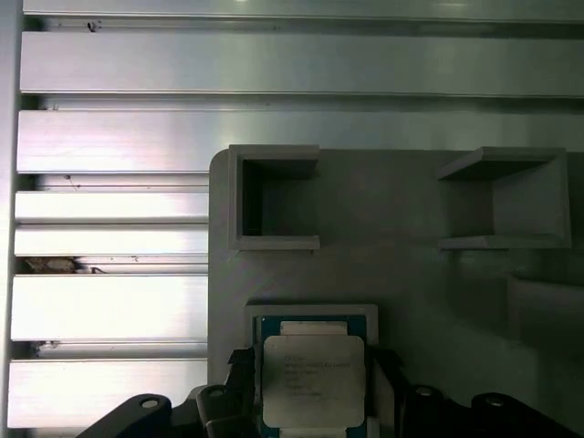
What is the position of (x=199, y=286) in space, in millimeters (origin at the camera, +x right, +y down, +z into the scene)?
(-44, 30, 171)

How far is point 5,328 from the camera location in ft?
0.554

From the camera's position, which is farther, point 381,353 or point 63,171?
point 63,171

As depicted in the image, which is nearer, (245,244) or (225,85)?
(245,244)

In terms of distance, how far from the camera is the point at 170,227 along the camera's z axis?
0.571 ft

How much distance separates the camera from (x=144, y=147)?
0.175 m

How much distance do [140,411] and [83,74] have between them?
161 millimetres

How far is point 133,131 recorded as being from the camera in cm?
17.5

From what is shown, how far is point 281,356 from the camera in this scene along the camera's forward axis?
0.145 metres

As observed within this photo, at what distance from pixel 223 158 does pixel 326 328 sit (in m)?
0.090

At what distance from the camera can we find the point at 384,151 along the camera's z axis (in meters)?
0.172

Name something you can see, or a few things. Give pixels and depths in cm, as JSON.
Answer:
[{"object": "grey fixture", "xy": [411, 274], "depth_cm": 16.8}, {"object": "cpu", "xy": [313, 379], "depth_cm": 14.5}]

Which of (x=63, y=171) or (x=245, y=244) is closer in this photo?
(x=245, y=244)

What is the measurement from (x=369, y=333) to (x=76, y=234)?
145 millimetres

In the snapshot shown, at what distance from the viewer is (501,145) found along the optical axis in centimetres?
17.9

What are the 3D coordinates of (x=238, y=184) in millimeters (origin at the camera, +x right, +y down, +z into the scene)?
(-19, -14, 131)

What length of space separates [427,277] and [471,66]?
4.32 inches

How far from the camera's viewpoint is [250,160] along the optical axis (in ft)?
0.442
